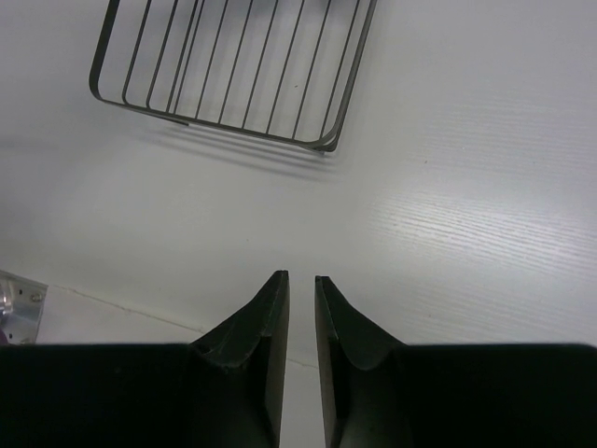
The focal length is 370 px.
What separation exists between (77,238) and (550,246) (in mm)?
544

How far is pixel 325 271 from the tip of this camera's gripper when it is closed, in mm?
243

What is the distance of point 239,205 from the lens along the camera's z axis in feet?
1.376

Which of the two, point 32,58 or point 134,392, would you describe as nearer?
point 134,392

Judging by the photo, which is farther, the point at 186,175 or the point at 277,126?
the point at 186,175

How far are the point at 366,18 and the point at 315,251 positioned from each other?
9.57 inches

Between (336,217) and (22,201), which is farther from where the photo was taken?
(22,201)

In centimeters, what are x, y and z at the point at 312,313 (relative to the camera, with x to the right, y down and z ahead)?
(0.8, 9.0, 39.0)

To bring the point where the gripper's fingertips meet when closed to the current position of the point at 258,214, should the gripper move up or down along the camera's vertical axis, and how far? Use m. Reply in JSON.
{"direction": "up", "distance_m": 0.038}

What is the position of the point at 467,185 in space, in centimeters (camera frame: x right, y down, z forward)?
(15.9, -4.2, 35.8)

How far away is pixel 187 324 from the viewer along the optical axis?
427mm

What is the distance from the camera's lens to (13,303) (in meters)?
0.484

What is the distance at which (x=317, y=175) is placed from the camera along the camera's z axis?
1.305 ft

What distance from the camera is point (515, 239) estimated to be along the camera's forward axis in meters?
0.344

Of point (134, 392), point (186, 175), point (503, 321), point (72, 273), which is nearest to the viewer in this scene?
point (134, 392)

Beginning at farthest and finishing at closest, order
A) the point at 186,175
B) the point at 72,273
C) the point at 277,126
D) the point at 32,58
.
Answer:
the point at 32,58 → the point at 72,273 → the point at 186,175 → the point at 277,126

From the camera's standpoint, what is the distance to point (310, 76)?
40.6 cm

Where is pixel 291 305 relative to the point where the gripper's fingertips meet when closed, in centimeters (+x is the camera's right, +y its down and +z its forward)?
(-1.2, 6.2, 24.8)

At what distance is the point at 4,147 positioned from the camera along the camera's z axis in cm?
51.8

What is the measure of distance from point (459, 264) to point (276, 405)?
0.300 meters

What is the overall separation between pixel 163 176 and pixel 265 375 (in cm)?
42.1

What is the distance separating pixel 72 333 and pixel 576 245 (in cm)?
57.5

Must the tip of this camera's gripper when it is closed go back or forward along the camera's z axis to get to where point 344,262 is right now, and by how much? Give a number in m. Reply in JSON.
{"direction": "forward", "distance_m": 0.236}

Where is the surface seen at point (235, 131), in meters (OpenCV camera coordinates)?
(-0.072, -0.100, 0.376)

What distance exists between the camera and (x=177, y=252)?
1.433ft

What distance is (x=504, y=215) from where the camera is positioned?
34.8cm

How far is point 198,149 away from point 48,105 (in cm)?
25.0
